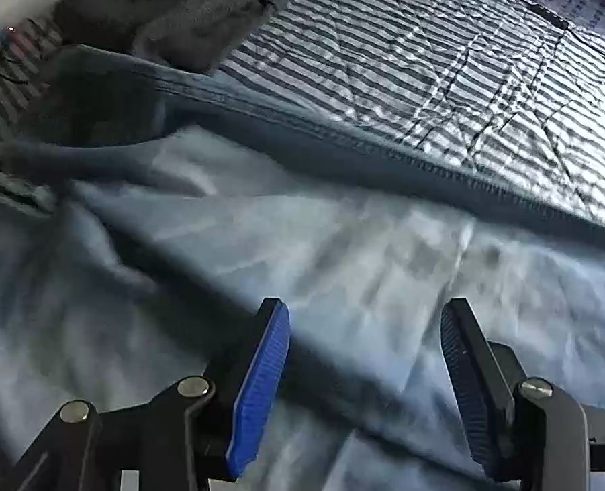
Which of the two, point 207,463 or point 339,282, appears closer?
point 207,463

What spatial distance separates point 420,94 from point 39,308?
427mm

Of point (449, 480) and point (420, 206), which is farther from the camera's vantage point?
point (420, 206)

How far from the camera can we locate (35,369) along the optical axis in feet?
0.865

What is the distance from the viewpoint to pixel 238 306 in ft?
0.932

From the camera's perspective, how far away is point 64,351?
0.891ft

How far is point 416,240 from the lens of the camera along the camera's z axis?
32.7 cm

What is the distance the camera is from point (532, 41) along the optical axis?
0.486 metres

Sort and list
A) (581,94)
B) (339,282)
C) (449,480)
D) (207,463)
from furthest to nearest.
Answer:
(581,94) → (339,282) → (449,480) → (207,463)

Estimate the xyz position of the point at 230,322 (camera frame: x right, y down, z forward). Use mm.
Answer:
(-50, 54, 283)

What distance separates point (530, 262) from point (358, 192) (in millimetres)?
160

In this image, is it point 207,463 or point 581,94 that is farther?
point 581,94

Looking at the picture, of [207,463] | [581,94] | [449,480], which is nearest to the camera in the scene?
[207,463]

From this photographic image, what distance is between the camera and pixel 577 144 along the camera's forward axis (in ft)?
1.241

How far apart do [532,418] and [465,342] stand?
0.094 feet

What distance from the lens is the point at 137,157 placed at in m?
0.363

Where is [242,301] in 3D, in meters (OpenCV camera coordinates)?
(-0.042, 0.039, 0.285)

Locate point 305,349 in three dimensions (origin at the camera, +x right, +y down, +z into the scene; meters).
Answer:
(0.001, 0.070, 0.276)

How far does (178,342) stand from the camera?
0.924 ft

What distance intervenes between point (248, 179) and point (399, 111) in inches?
6.78

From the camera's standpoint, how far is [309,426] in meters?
0.260

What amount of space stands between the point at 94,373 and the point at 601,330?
38.5 cm

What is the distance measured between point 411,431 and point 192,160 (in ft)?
0.965
